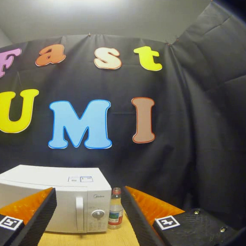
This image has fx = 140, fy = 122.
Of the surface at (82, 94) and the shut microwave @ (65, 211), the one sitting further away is the surface at (82, 94).
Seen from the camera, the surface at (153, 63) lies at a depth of 93.3cm.
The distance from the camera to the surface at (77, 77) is 80.3cm.
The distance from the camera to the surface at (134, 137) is 79.1cm.
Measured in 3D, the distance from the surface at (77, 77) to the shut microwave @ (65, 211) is 81.3cm.
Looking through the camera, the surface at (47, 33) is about 101.0cm away.
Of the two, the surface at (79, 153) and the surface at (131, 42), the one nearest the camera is the surface at (79, 153).
